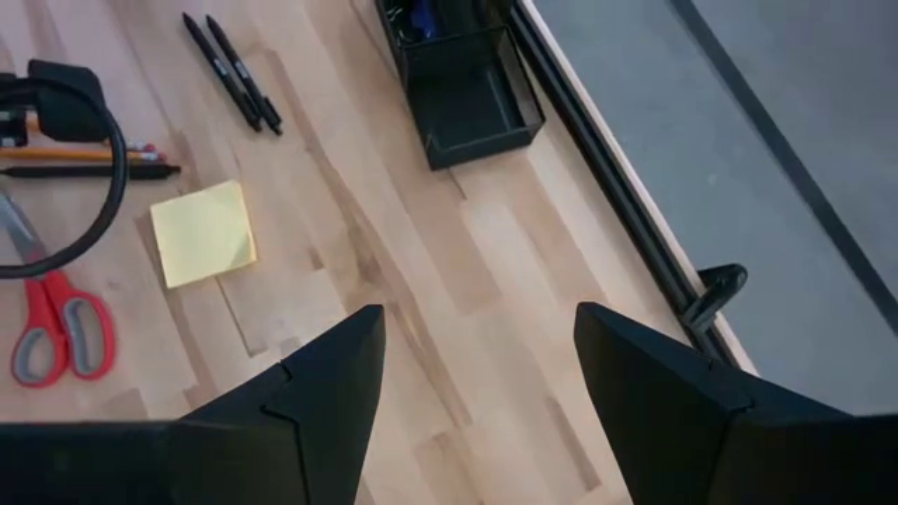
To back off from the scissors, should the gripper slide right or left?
Right
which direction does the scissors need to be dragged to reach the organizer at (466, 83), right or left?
Right
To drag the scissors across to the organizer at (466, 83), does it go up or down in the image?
Up
